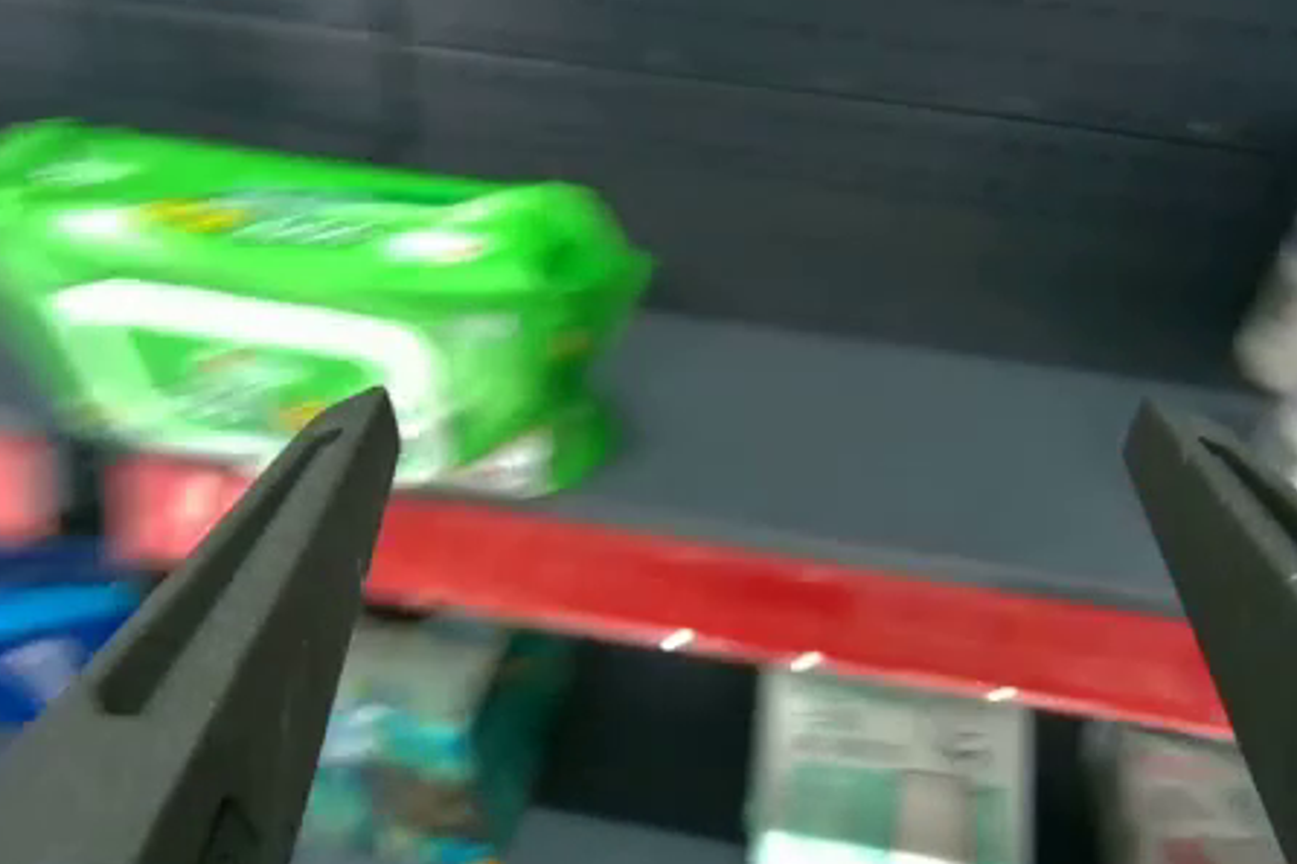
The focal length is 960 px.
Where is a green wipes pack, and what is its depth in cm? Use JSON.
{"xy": [277, 309], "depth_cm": 28.9}
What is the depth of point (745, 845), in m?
0.669
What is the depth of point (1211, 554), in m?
0.110
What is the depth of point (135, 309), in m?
0.297
